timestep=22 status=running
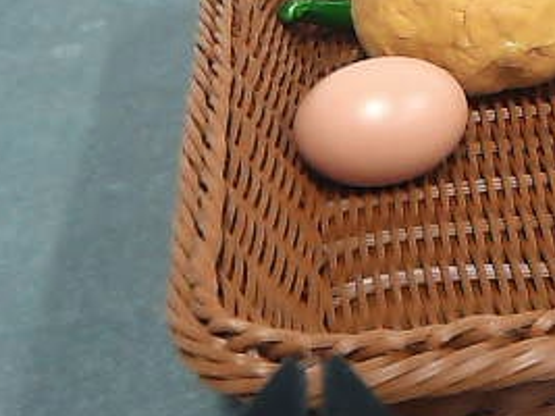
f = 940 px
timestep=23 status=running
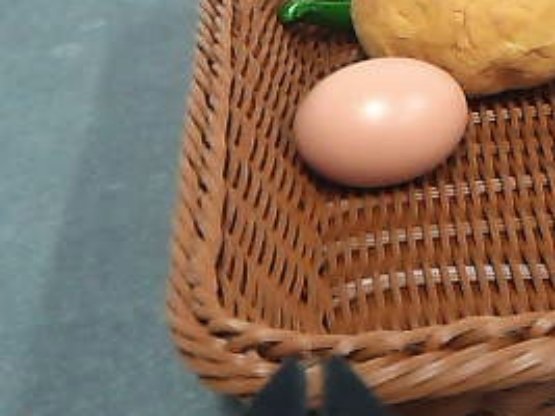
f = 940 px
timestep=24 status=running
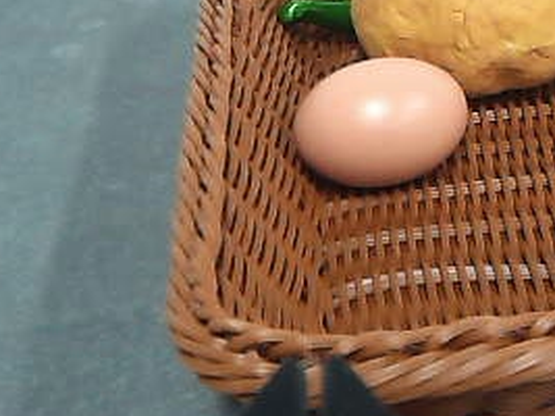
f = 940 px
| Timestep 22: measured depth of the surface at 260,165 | 0.299 m. |
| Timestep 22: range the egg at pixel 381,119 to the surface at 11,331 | 0.141 m. |
